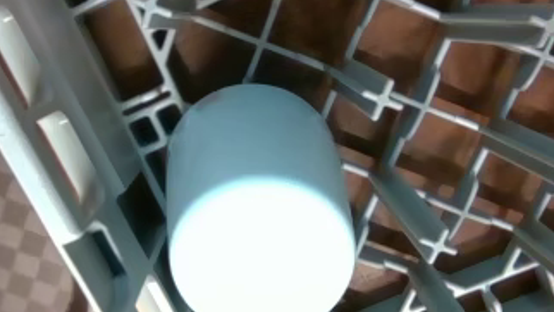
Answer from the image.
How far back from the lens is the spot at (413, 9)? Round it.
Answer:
24 centimeters, roughly.
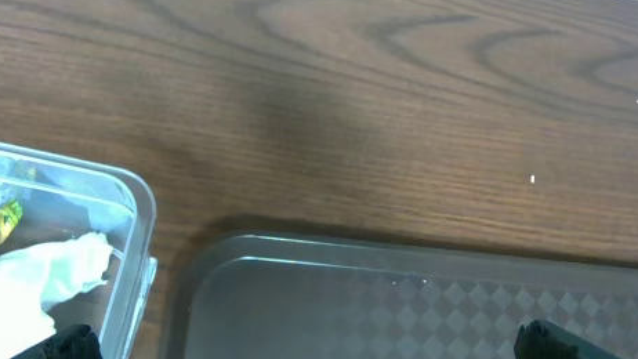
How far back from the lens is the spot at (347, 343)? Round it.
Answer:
28 centimeters, roughly.
